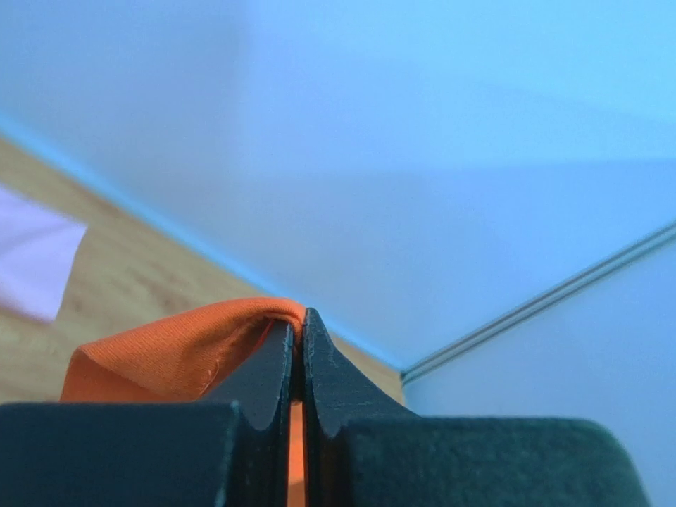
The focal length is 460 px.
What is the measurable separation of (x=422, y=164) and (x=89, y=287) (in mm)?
599

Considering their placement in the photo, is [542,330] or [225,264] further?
[542,330]

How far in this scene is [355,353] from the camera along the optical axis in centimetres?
111.4

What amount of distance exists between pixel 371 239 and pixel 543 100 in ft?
1.289

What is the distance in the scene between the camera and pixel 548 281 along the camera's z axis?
109.6 centimetres

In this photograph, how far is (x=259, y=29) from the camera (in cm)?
66.6

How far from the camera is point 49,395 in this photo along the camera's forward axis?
537 mm

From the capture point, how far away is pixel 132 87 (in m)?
0.701

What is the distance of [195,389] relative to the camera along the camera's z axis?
5.26 inches

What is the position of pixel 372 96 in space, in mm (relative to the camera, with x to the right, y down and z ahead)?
(55, -255, 750)

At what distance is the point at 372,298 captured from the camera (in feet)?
3.530

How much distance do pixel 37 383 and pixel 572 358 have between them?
1.040 meters

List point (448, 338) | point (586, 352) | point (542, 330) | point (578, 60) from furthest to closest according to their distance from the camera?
point (448, 338), point (542, 330), point (586, 352), point (578, 60)

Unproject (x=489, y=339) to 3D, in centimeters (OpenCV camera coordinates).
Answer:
(38.2, 22.0, 119.1)

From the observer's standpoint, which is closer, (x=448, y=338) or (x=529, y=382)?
(x=529, y=382)

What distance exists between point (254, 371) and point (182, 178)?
0.790 m

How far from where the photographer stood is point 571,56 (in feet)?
2.435
